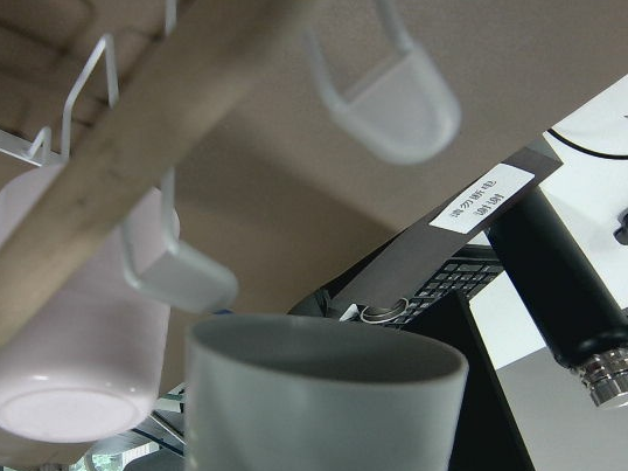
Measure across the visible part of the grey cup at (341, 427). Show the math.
Actual span: about 6.8 cm
Opposite edges: (185, 427), (455, 427)
Apparent span = 455 - 185 = 270 px
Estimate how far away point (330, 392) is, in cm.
11.5
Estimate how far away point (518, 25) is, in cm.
28.4
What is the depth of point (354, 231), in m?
0.403
